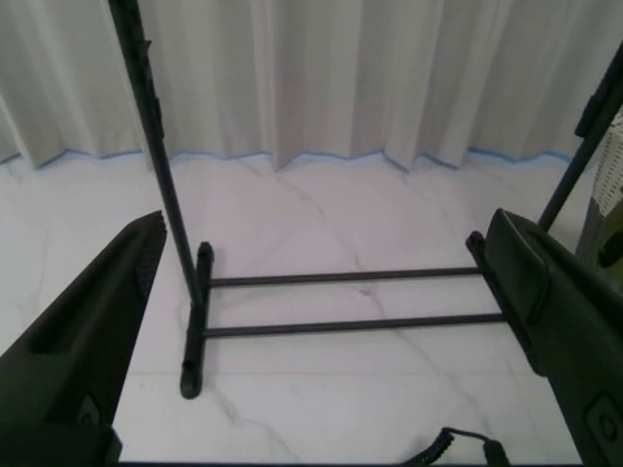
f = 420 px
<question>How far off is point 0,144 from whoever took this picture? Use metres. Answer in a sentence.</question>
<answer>Looking through the camera, point 0,144 is about 1.34 metres away.</answer>
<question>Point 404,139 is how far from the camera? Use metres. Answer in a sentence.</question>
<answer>In camera coordinates, point 404,139 has a depth of 1.38 metres.</answer>
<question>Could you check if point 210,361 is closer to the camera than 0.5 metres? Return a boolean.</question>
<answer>false</answer>
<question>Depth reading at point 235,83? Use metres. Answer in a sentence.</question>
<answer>Point 235,83 lies at roughly 1.28 metres from the camera.</answer>
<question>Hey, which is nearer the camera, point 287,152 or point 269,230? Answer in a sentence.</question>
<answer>Of point 287,152 and point 269,230, the lower depth value goes to point 269,230.</answer>
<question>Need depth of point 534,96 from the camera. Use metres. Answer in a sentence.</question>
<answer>The photo places point 534,96 at a depth of 1.32 metres.</answer>
